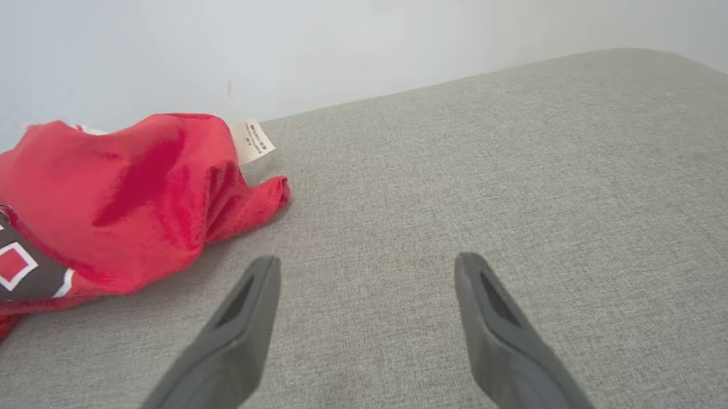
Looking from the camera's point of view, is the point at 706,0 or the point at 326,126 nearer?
the point at 326,126

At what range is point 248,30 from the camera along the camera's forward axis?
55.5 centimetres

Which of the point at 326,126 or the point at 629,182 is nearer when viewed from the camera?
the point at 629,182

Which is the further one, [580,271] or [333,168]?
[333,168]

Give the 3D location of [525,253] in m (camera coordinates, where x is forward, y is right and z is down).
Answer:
(0.199, 0.076, 0.023)

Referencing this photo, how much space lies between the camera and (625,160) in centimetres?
24.7

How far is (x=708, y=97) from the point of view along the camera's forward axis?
0.302 m

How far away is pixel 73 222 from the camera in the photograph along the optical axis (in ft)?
0.663

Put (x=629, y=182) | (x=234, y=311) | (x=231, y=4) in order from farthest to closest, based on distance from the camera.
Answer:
1. (x=231, y=4)
2. (x=629, y=182)
3. (x=234, y=311)

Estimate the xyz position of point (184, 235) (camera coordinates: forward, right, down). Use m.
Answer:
(0.211, -0.085, 0.015)

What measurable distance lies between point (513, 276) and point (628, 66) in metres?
0.294

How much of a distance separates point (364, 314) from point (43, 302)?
14.8cm

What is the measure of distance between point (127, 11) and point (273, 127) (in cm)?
28.0

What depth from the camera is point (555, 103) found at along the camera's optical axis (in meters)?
0.330

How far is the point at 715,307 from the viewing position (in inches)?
6.18

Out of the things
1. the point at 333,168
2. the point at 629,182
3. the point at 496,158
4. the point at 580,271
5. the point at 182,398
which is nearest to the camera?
the point at 182,398

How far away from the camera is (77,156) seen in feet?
0.702

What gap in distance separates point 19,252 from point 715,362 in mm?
286

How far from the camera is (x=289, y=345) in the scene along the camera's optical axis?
183mm

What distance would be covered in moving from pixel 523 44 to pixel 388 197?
0.418 m

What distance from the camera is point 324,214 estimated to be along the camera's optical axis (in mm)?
255

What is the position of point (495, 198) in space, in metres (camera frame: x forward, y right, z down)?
(0.238, 0.073, -0.003)

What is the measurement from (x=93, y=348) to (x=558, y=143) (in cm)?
28.3
